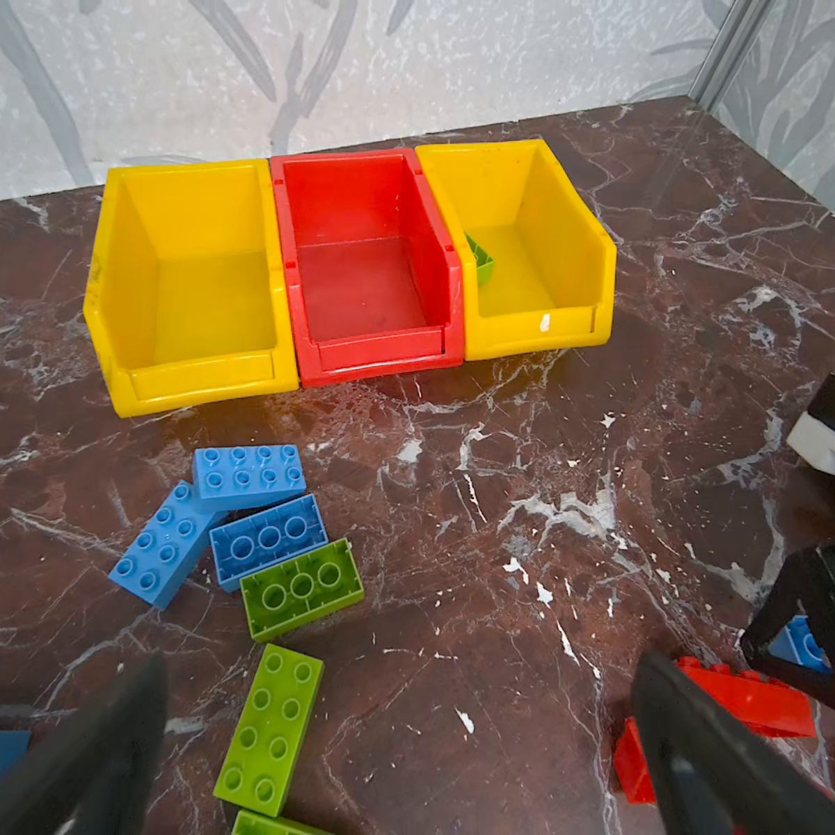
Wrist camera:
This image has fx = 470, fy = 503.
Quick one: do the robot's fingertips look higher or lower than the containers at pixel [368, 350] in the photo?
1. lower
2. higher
1
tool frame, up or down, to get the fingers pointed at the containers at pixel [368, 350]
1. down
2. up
1
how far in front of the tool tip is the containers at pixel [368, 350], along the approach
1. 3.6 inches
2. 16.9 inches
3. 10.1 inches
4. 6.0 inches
3
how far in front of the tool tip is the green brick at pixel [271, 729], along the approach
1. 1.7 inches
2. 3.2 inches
2
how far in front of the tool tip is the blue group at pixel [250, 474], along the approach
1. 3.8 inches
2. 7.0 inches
2
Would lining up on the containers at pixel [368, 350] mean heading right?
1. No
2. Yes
1
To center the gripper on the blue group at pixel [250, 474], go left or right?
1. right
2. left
2
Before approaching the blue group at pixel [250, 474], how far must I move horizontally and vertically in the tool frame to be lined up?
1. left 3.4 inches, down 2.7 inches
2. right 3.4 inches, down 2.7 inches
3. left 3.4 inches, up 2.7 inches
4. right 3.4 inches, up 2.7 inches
1
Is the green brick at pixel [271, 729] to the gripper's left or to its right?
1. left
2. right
1
